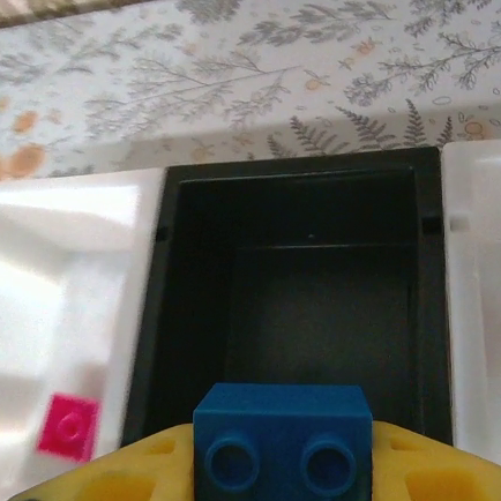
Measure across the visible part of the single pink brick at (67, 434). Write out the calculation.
Physical size ≈ 3.0 cm
Edge pixels: (63, 456), (75, 397)
Size in the image = √((75 - 63)² + (456 - 397)²) = 60 px
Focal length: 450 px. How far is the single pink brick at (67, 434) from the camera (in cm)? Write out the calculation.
Depth = focal length · physical size / size in the image = 450 · 3.0 / 60 = 22.5 cm
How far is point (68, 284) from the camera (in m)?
0.297
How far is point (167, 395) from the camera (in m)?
0.187
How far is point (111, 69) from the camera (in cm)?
35.3
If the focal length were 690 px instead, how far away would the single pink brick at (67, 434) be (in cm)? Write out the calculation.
Depth = focal length · physical size / size in the image = 690 · 3.0 / 60 = 34.5 cm
